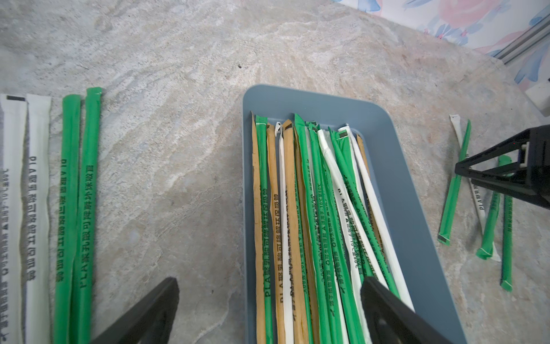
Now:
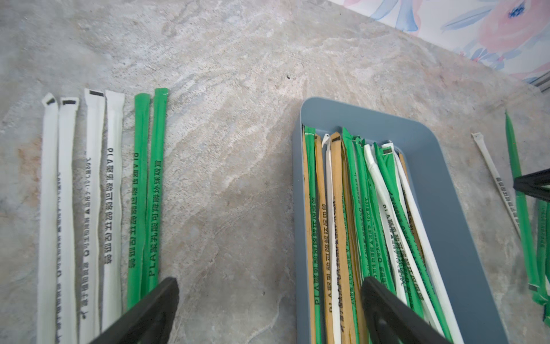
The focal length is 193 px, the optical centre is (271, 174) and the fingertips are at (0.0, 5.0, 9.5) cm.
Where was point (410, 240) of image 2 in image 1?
[365, 222]
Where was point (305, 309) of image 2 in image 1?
[252, 303]
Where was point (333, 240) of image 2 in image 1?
[285, 229]
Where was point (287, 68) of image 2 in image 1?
[238, 56]
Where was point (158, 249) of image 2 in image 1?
[91, 258]
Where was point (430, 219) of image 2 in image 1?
[387, 199]
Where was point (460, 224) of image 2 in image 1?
[413, 200]
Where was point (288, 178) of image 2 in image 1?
[239, 171]
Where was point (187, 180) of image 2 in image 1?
[126, 183]
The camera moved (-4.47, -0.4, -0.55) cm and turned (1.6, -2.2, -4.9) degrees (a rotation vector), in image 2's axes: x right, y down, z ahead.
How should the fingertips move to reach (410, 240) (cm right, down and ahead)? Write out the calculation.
In image 1: (365, 222)
Lens distortion: small
Corrected for the turn = (365, 222) rotated by (-1.6, 2.2, 4.9) degrees = (370, 237)
Shift in x = 370 - 410 = -40 px
Pixels from centre = 370 - 271 = 99 px
Depth = (focal length × move right - pixels from centre × move ahead) / shift = (193 × (-4.47) - 99 × (-0.55)) / (-40) = (-862.71 - (-54.45)) / (-40) = -808.26 / (-40) = 20.2 cm
Right of the camera ≈ 14.6 cm
Down from the camera ≈ 6.5 cm
From the fingertips = (right, down, depth) - fingertips = (14.6, 6.5, 20.2) - (0.0, 5.0, 9.5) = (14.6, 1.5, 10.7) cm
Between the fingers? no
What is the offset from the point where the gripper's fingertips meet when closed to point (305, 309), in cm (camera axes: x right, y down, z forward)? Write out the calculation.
In image 1: (252, 303)
Lens distortion: small
Corrected for the turn = (252, 303) rotated by (-1.6, 2.2, 4.9) degrees = (248, 309)
Shift in x = 248 - 305 = -57 px
Pixels from centre = 248 - 271 = -23 px
Depth = (focal length × move right - pixels from centre × move ahead) / shift = (193 × (-4.47) - (-23) × (-0.55)) / (-57) = (-862.71 - 12.65) / (-57) = -875.36 / (-57) = 15.4 cm
Right of the camera ≈ 2.7 cm
Down from the camera ≈ 10.1 cm
From the fingertips = (right, down, depth) - fingertips = (2.7, 10.1, 15.4) - (0.0, 5.0, 9.5) = (2.7, 5.1, 5.9) cm
Between the fingers? no
